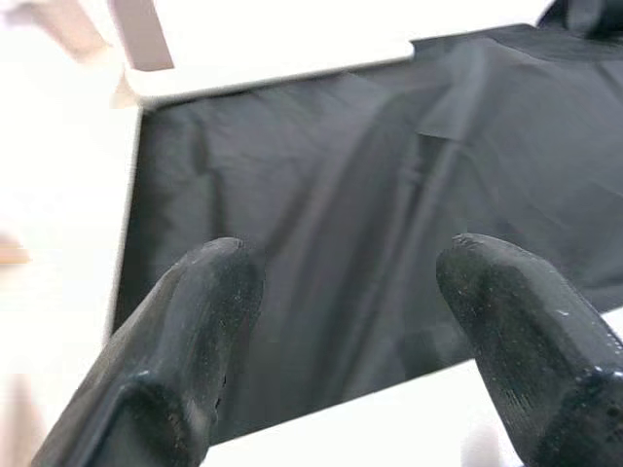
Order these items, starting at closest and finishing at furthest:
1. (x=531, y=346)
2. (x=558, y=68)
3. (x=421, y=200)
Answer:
(x=531, y=346) → (x=421, y=200) → (x=558, y=68)

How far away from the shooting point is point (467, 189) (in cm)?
25.0

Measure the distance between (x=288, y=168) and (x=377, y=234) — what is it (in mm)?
100

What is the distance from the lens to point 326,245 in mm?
215

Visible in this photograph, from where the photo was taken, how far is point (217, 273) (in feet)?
0.251

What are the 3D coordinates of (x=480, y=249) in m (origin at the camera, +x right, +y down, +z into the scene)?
(0.036, 0.004, 0.085)

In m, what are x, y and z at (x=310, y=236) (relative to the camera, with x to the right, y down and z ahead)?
(-0.003, 0.003, 0.221)

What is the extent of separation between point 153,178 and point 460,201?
21.8cm

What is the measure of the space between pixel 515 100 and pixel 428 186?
17.2 cm

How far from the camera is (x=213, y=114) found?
392 millimetres

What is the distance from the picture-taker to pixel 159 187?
28.2cm

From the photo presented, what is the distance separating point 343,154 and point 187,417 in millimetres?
257

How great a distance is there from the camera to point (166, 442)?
2.37 inches

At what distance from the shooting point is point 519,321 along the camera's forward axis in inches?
2.66

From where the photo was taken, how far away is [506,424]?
0.237ft

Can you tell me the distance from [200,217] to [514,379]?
8.30 inches

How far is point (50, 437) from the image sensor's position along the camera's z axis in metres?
0.057

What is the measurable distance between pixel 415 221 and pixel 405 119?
14.6 cm

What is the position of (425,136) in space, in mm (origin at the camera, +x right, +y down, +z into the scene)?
(87, -75, 310)

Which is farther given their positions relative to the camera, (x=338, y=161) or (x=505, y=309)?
(x=338, y=161)

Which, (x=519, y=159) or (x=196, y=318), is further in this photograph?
(x=519, y=159)

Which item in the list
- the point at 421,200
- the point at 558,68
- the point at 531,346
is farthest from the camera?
the point at 558,68
